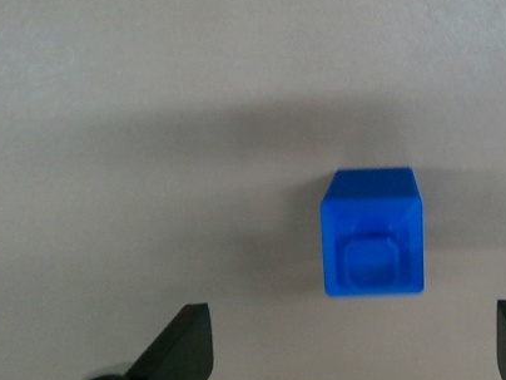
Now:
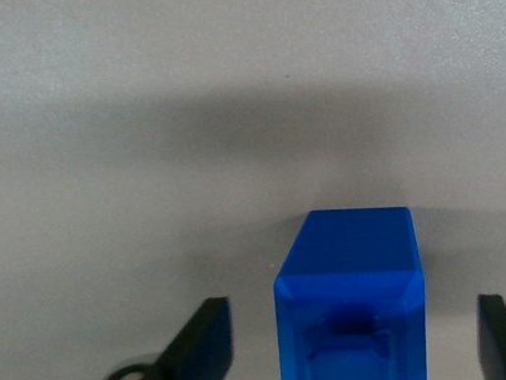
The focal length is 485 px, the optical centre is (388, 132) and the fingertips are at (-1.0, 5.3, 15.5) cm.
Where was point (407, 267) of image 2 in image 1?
[411, 195]
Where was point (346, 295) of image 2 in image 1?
[369, 212]
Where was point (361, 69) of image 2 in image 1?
[376, 64]
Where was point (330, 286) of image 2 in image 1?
[358, 207]
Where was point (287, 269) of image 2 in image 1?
[328, 196]
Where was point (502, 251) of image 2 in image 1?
[482, 200]
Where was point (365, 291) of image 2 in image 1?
[382, 209]
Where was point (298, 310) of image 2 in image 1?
[336, 223]
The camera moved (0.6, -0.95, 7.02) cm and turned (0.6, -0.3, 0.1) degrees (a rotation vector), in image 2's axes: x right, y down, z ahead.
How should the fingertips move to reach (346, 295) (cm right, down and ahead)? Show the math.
Match in image 1: (369, 212)
Lens distortion: small
Without the rotation = (369, 212) rotated by (-0.6, 0.3, -0.1) degrees = (372, 217)
Disparity in y = 217 - 295 = -78 px
Pixels from centre = 217 - 132 = 85 px
Depth = (focal length × move down - pixels from centre × move ahead) / disparity = (485 × (-0.95) - 85 × 7.02) / (-78) = (-460.75 - 596.7) / (-78) = -1057.45 / (-78) = 13.6 cm
Right of the camera = (x - centre x) × depth / focal length = (346 - 388) × 13.6 / 485 = -1.2 cm
Down from the camera = (y - centre y) × depth / focal length = (295 - 132) × 13.6 / 485 = 4.6 cm
From the fingertips = (right, down, depth) - fingertips = (-1.2, 4.6, 13.6) - (-1.0, 5.3, 15.5) = (-0.2, -0.7, -1.9) cm
Between the fingers? yes
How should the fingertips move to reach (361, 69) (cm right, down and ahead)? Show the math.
Match in image 1: (376, 64)
Lens distortion: small
Without the rotation = (376, 64) rotated by (-0.6, 0.3, -0.1) degrees = (378, 69)
Disparity in x = 378 - 361 = 17 px
Pixels from centre = 378 - 388 = -10 px
Depth = (focal length × move right - pixels from centre × move ahead) / disparity = (485 × 0.6 - (-10) × 7.02) / 17 = (291 - (-70.2)) / 17 = 361.2 / 17 = 21.2 cm
Right of the camera = (x - centre x) × depth / focal length = (361 - 388) × 21.2 / 485 = -1.2 cm
Down from the camera = (y - centre y) × depth / focal length = (69 - 132) × 21.2 / 485 = -2.8 cm
From the fingertips = (right, down, depth) - fingertips = (-1.2, -2.8, 21.2) - (-1.0, 5.3, 15.5) = (-0.2, -8.1, 5.7) cm
Between the fingers? no
